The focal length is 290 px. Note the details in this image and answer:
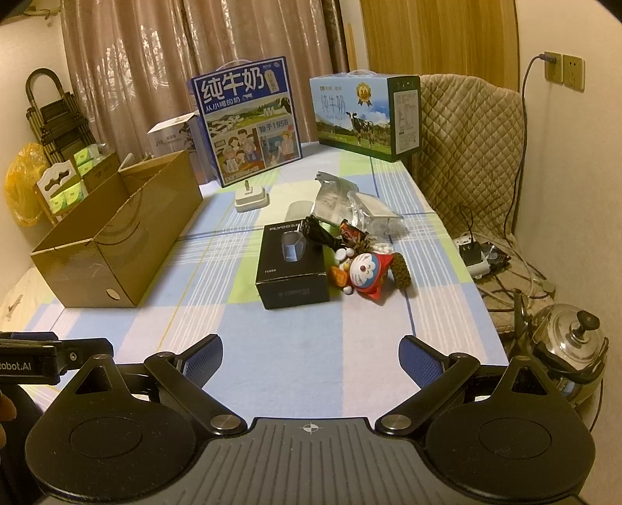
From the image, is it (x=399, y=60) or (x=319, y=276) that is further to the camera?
(x=399, y=60)

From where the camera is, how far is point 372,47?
62.3 cm

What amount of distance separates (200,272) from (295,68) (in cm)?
141.5

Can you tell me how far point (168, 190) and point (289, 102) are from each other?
1.183ft

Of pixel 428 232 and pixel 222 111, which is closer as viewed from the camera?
pixel 428 232

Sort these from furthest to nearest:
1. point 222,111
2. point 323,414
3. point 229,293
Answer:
point 222,111, point 229,293, point 323,414

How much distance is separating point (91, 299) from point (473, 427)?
0.52 m

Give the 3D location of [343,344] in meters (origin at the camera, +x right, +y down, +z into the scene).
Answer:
(0.034, 0.077, 0.290)

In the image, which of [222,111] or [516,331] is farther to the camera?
[222,111]

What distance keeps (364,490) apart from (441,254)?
379 mm

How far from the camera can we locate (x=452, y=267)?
1.146ft

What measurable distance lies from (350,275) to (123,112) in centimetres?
204.5

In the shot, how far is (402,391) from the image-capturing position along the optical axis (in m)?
0.24

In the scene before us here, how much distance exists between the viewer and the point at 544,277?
0.69m

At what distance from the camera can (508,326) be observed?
23.36 inches

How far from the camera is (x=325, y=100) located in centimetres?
67.7

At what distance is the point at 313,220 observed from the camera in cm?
34.6

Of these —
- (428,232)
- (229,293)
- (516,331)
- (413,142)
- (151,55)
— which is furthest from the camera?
(151,55)

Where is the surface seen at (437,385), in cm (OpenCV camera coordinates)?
(3.5, 3.2, 7.0)

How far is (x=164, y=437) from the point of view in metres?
0.05

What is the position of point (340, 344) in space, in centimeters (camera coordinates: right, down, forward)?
(3.1, 7.8, 29.1)

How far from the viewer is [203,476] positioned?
0.04 m

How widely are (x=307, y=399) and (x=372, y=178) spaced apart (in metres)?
0.47
